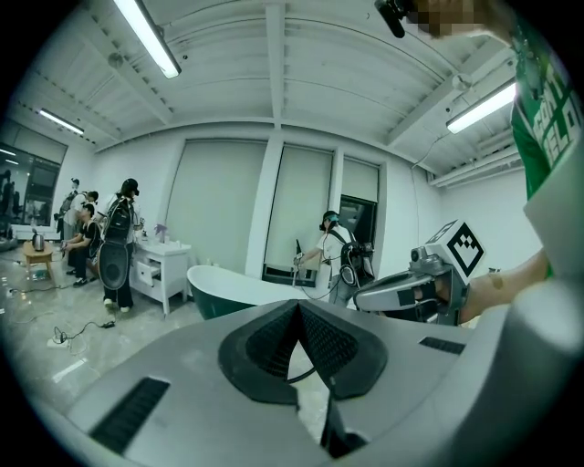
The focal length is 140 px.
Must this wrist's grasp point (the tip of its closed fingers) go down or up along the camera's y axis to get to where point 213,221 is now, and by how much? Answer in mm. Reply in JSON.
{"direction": "up", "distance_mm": 214}

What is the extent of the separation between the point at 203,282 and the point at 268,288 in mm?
721

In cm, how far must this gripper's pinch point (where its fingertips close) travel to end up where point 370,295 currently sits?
9.8

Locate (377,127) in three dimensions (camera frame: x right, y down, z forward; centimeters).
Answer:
(114.4, -148.5, 149.5)

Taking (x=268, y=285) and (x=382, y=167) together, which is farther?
(x=382, y=167)

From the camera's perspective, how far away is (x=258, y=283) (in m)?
1.517

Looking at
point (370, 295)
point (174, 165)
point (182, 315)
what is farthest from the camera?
point (174, 165)

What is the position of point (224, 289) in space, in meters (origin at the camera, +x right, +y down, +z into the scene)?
(-0.820, 0.655, 1.404)

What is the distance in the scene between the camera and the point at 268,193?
68.51 inches

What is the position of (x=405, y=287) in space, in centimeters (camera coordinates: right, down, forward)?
(13.1, 6.7, 13.3)

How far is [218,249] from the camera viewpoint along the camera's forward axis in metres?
1.790

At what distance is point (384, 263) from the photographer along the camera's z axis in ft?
5.649

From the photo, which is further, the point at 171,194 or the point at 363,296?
the point at 171,194

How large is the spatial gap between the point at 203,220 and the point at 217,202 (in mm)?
335

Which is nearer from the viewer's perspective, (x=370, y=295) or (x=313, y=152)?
(x=370, y=295)

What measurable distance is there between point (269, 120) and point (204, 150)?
1156 mm

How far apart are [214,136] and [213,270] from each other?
2048 millimetres

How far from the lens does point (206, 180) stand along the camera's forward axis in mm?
1797

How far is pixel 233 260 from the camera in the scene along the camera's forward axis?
1.805m

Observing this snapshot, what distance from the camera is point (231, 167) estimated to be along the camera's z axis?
1833 millimetres

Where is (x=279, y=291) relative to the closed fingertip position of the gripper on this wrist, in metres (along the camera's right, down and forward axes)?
(-0.195, 0.628, 1.398)

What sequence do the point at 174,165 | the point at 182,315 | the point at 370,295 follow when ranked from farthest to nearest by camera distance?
the point at 174,165 > the point at 182,315 > the point at 370,295

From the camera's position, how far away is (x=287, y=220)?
1899 millimetres

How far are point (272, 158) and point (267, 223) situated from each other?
91.3 cm

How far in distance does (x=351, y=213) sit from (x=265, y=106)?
1.991 meters

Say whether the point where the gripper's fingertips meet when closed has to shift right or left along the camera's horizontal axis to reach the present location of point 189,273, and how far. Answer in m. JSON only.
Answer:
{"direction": "left", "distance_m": 0.990}

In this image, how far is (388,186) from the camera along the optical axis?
1.782 meters
